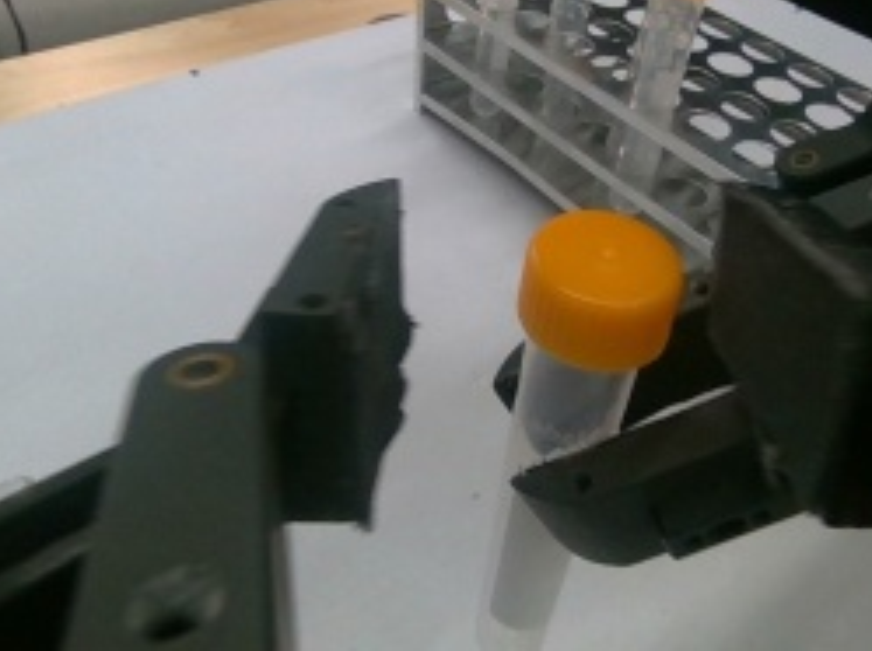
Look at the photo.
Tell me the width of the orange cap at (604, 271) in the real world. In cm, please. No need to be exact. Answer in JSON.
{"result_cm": 2}
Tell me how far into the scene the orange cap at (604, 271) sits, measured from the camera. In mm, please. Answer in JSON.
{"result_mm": 98}
